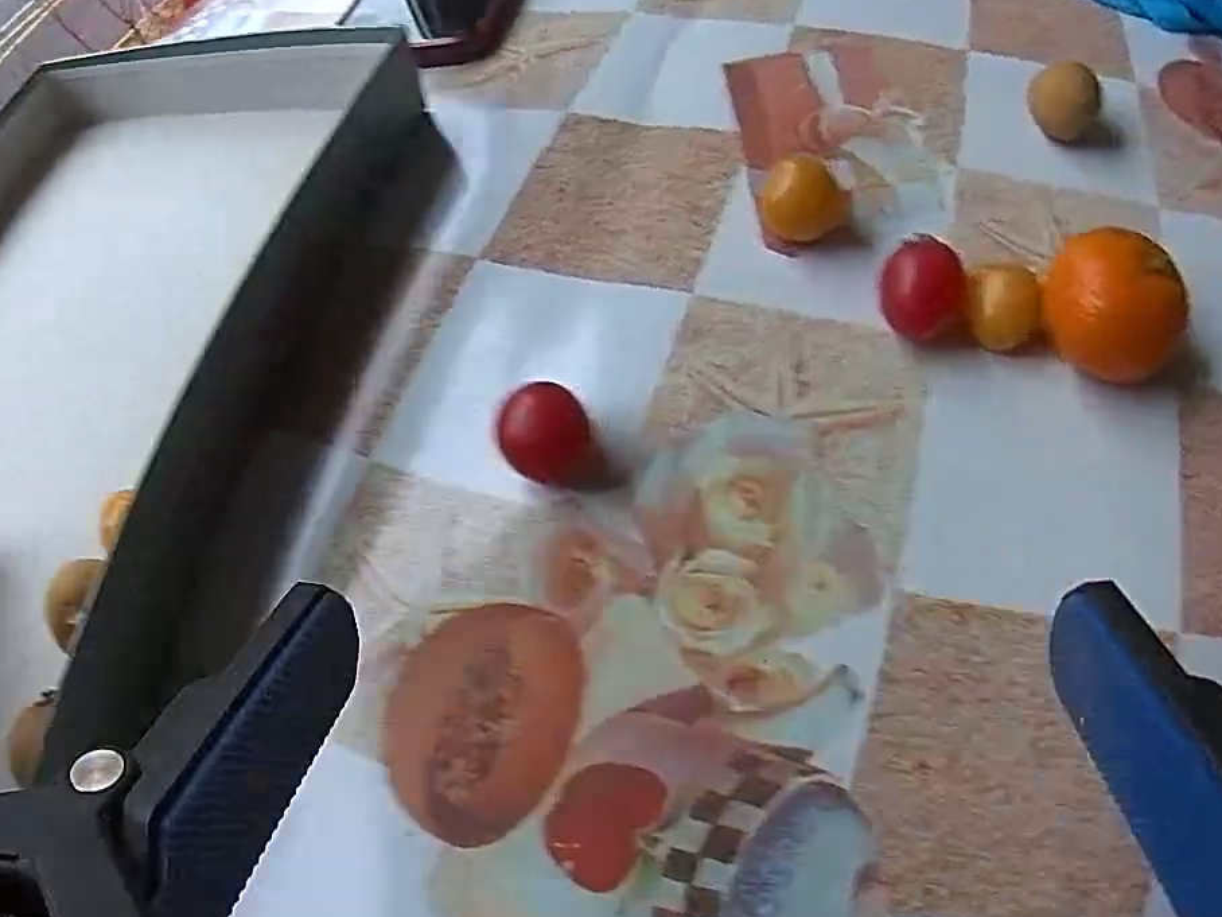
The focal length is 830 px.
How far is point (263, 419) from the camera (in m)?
0.196
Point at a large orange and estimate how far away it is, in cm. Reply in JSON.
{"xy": [1116, 306], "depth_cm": 16.8}
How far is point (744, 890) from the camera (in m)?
0.130
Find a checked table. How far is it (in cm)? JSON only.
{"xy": [1059, 488], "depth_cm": 17.2}
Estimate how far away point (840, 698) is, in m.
0.151
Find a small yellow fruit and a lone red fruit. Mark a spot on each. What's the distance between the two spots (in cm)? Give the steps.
Small yellow fruit: pixel (1005, 306), depth ≈ 18.6 cm
Lone red fruit: pixel (544, 430), depth ≈ 17.2 cm
Gap in the image plane ≈ 10.9 cm
Depth gap = 18.6 - 17.2 = 1.4 cm
Straight-line distance = sqrt(gap in the image plane^2 + depth gap^2) = sqrt(10.9^2 + 1.4^2) = 11.0 cm
